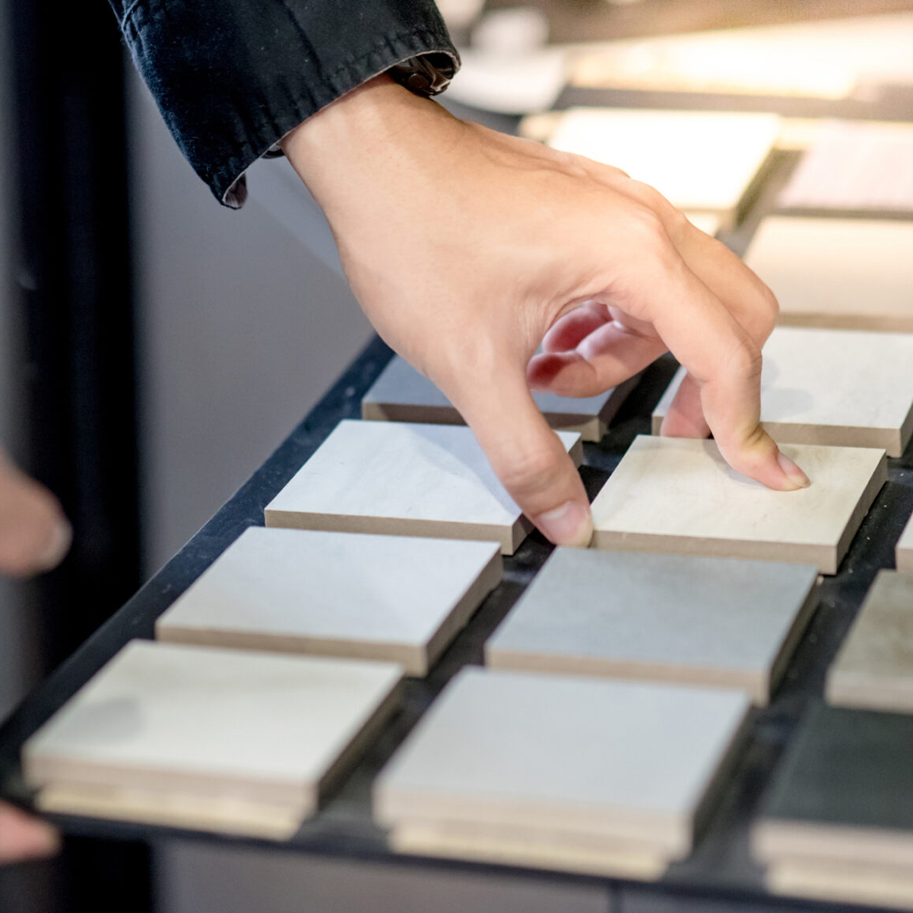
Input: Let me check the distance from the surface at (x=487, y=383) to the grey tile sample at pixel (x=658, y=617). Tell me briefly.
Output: ~0.107 m
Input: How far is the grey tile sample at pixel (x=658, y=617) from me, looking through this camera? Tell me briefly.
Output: Depth: 0.764 m.
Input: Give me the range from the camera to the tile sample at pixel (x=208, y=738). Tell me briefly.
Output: 0.709 m.
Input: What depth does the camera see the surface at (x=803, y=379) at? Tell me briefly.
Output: The surface at (x=803, y=379) sits about 0.945 m away.
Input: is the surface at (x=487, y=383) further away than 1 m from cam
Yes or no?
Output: no
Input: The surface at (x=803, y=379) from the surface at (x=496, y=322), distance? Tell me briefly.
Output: It's about 0.169 m.
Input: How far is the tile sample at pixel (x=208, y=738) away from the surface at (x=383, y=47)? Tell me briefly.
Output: I'd say 0.263 m.
